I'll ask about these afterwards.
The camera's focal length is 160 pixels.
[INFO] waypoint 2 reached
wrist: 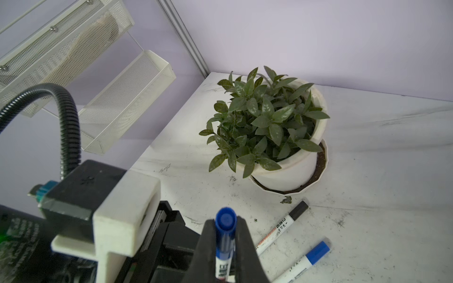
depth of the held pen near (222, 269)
4.1 inches
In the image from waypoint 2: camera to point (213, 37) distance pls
21.6 inches
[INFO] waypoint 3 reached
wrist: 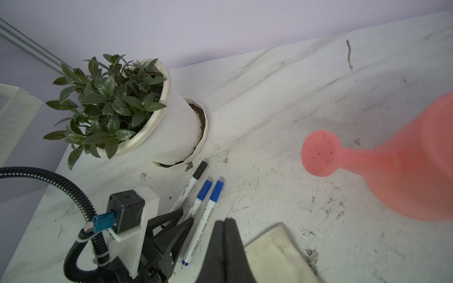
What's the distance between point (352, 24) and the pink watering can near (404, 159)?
11.5 inches
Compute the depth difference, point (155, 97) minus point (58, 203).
-9.2 inches
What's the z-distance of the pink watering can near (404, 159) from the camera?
5.4 inches
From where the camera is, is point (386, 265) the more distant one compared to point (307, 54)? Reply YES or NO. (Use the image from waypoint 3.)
NO
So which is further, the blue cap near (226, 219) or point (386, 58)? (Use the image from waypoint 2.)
point (386, 58)
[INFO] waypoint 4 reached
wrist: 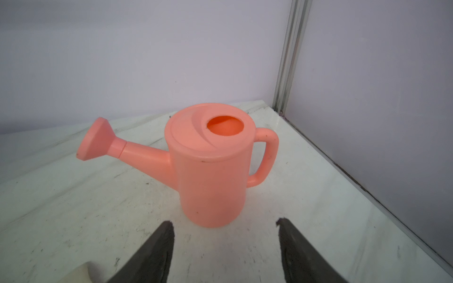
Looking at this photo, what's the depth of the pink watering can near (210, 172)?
5.5 inches
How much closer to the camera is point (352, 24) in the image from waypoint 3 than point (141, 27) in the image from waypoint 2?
9.2 inches
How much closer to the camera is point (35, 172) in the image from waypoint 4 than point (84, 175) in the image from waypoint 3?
8.0 inches
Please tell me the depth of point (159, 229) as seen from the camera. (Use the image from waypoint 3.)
11.5 inches
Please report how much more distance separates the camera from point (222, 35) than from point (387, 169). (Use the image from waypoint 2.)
10.2 inches
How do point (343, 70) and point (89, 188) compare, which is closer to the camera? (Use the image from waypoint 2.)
point (89, 188)
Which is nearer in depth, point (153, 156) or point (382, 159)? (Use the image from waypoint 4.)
point (153, 156)
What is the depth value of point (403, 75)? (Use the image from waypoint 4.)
8.9 inches
